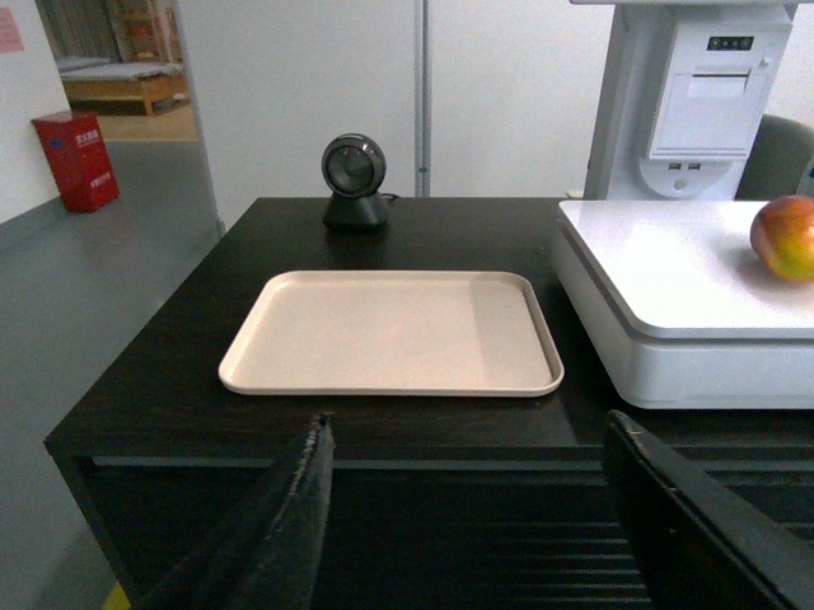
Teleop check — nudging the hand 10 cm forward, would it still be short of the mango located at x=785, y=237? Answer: Yes
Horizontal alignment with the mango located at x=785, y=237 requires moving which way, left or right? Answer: For the mango located at x=785, y=237, it's right.
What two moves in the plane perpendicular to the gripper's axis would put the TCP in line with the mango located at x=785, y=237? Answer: Move the gripper 28.2 cm to the right and 8.0 cm down.
